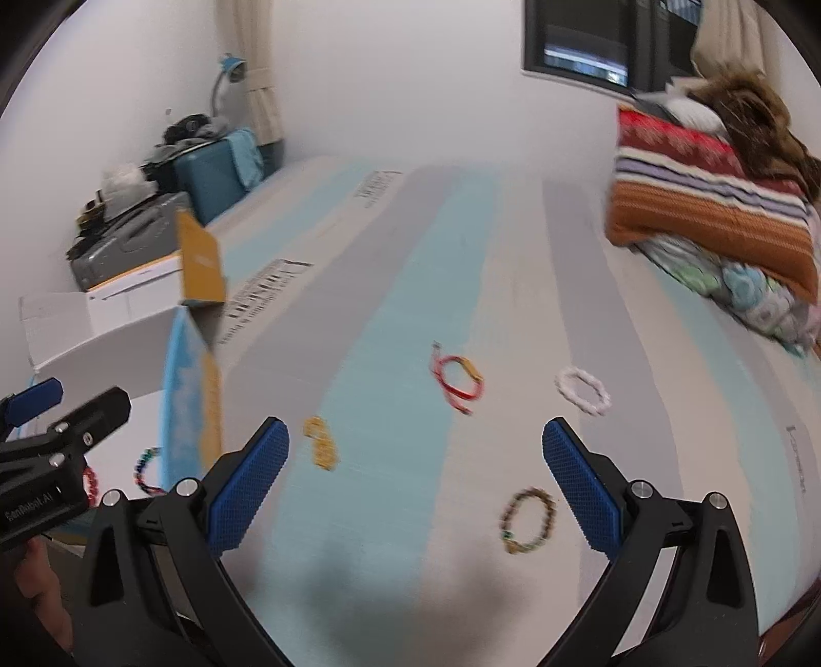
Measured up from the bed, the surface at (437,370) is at 0 mm.
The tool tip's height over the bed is 181 mm.
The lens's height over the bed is 294 mm.
